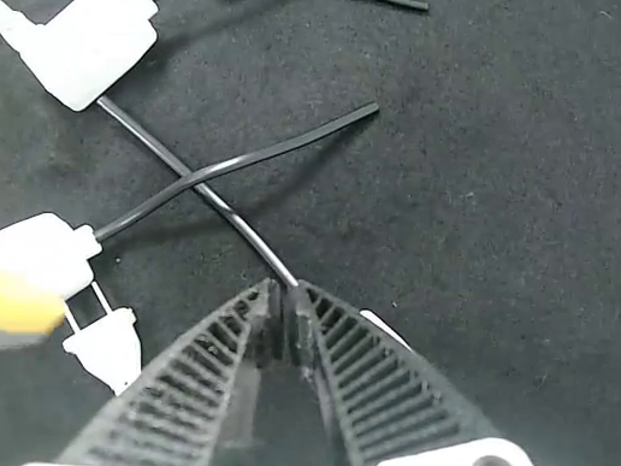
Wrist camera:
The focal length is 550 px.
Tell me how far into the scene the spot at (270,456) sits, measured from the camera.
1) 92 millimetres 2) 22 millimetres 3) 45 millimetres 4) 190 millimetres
4
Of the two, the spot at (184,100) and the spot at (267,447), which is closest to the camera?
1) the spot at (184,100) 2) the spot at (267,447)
2
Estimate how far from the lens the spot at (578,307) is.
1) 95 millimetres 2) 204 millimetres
2
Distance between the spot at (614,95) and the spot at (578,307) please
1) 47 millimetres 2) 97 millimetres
2
